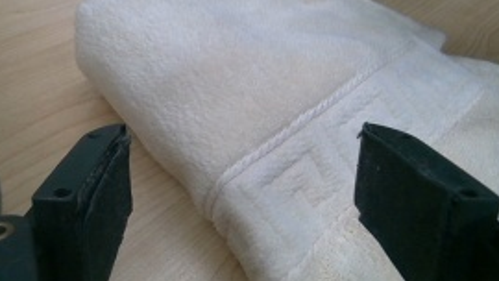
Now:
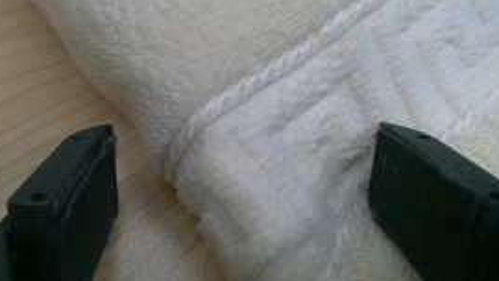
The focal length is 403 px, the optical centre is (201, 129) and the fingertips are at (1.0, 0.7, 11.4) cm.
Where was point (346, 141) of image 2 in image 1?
[312, 188]
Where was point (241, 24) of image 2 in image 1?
[241, 126]
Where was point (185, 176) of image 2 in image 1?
[216, 213]
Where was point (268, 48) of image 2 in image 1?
[258, 138]
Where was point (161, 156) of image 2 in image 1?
[203, 202]
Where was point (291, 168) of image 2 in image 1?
[276, 206]
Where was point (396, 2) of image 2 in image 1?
[336, 108]
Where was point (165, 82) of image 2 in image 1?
[201, 161]
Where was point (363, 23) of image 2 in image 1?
[315, 120]
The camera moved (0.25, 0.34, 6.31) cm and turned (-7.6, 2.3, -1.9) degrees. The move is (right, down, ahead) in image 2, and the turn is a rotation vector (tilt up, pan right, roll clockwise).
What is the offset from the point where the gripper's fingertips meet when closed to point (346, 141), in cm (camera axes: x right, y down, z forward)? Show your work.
In image 1: (312, 188)
Lens distortion: small
With the camera's turn undone = (312, 188) rotated by (7.6, -2.3, 1.9) degrees = (293, 137)
Disparity in x = 293 - 346 = -53 px
Pixels from centre = 293 - 201 = 92 px
Depth = (focal length × move right - pixels from centre × move ahead) / disparity = (403 × 0.25 - 92 × 6.31) / (-53) = (100.75 - 580.52) / (-53) = -479.77 / (-53) = 9.1 cm
Right of the camera = (x - centre x) × depth / focal length = (346 - 201) × 9.1 / 403 = 3.3 cm
Down from the camera = (y - centre y) × depth / focal length = (141 - 129) × 9.1 / 403 = 0.3 cm
Offset = (right, down, depth) - fingertips = (3.3, 0.3, 9.1) - (1.0, 0.7, 11.4) = (2.3, -0.4, -2.3) cm
Would closing now pinch that exact spot? maybe
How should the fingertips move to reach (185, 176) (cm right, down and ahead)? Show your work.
In image 1: (216, 213)
Lens distortion: small, but the shift is too small to rely on once the turn is undone
Estimated depth ≈ 8.3 cm
Right of the camera = (x - centre x) × depth / focal length = (185 - 201) × 8.3 / 403 = -0.3 cm
Down from the camera = (y - centre y) × depth / focal length = (176 - 129) × 8.3 / 403 = 1.0 cm
Offset = (right, down, depth) - fingertips = (-0.3, 1.0, 8.3) - (1.0, 0.7, 11.4) = (-1.3, 0.3, -3.1) cm
Would closing now pinch that exact spot? maybe
